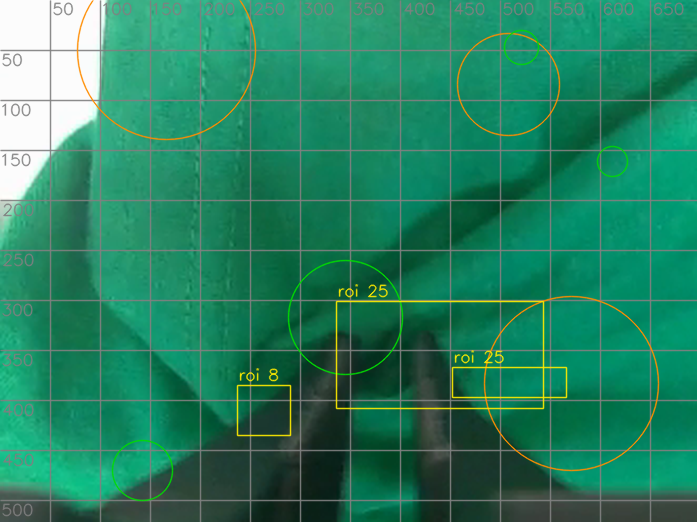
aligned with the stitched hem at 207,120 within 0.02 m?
Nope
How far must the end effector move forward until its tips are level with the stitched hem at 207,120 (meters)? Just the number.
0.011
